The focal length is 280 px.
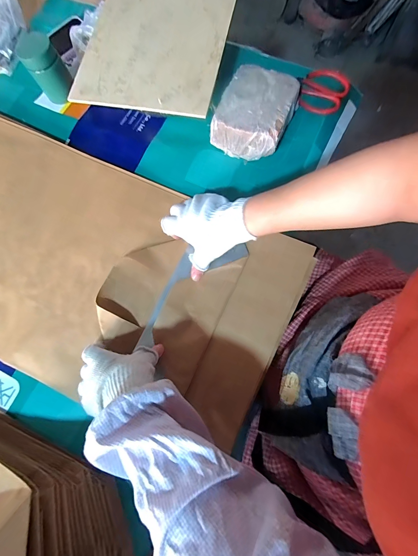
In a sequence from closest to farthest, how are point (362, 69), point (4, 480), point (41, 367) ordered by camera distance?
1. point (4, 480)
2. point (41, 367)
3. point (362, 69)

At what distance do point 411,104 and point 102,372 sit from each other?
1610 mm

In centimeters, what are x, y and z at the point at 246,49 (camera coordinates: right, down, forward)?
(7.7, -46.8, 56.8)

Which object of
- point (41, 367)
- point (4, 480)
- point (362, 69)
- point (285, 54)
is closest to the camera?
point (4, 480)

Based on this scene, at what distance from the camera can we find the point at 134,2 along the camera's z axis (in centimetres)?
50.9

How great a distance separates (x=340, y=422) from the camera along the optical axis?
25.9 centimetres

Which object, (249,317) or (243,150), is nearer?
(249,317)

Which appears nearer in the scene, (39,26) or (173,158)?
(173,158)

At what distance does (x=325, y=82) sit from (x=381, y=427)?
23.23 inches

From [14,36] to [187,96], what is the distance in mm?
469

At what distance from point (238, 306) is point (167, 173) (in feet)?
0.899

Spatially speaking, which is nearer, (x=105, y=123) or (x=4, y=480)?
(x=4, y=480)

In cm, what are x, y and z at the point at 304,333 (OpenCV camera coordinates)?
(13.8, 8.1, 40.3)

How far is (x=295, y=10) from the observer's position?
147.9cm

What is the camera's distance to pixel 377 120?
1274mm

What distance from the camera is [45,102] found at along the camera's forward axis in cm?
56.6

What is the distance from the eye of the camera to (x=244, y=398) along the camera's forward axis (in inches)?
15.75

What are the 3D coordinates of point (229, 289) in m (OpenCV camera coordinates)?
(0.033, 0.019, 0.439)

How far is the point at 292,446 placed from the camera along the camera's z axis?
0.353 m

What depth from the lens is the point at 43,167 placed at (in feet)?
1.667

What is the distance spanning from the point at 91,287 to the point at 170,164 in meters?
0.264

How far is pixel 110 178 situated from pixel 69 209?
0.298 ft

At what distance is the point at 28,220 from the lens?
0.483m
